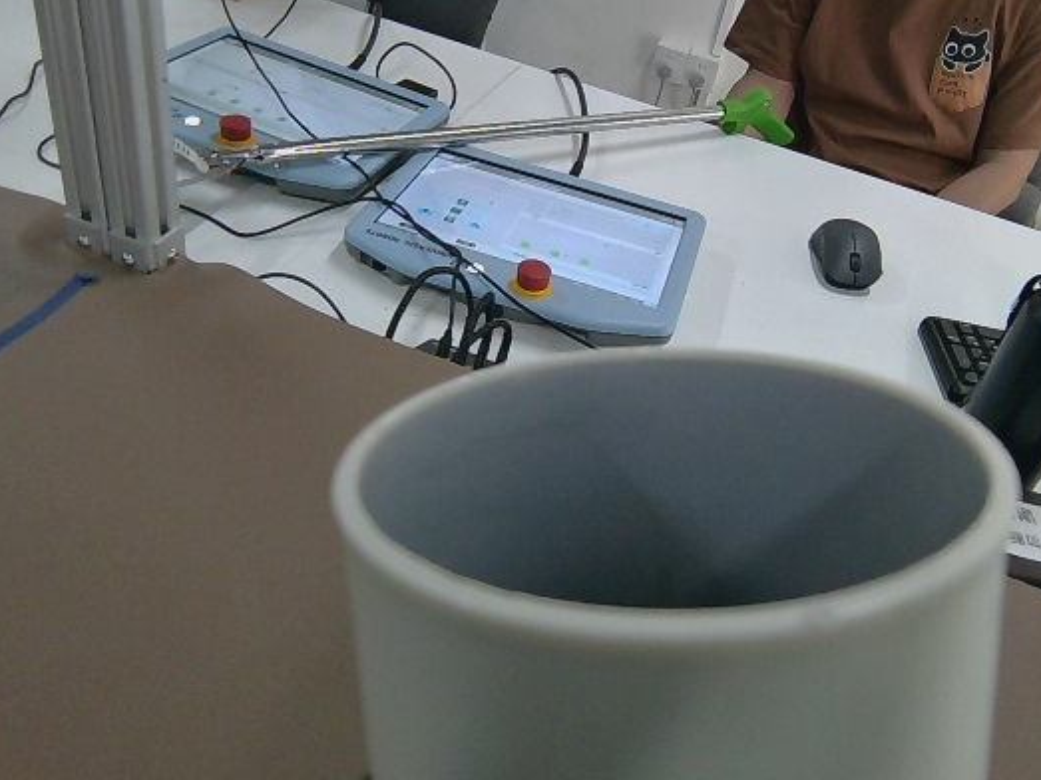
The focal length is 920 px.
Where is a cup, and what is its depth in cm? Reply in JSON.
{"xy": [635, 566], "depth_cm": 15.8}
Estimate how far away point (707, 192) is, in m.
1.039
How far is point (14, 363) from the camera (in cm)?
50.6
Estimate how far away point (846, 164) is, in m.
1.397
